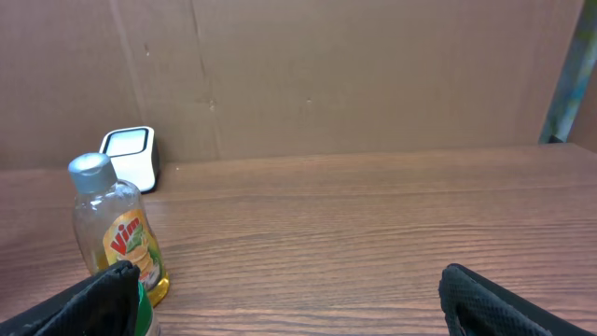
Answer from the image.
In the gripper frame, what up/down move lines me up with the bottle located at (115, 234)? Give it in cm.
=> down: 9.2 cm
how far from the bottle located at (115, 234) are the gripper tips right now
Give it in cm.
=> 23.3 cm
